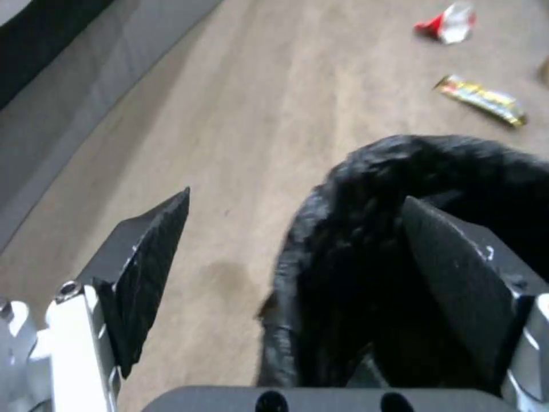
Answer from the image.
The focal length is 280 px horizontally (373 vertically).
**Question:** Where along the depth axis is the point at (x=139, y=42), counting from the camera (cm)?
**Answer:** Approx. 74.0 centimeters

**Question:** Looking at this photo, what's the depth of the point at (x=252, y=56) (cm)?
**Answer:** Approx. 82.1 centimeters

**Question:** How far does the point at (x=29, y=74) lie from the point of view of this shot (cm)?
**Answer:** Approx. 43.9 centimeters

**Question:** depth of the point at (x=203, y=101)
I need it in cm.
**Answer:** Approx. 72.2 centimeters

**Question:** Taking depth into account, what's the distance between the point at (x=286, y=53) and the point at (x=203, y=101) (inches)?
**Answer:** Approx. 10.9 inches

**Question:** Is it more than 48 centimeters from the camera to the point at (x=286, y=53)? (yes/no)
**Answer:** Yes

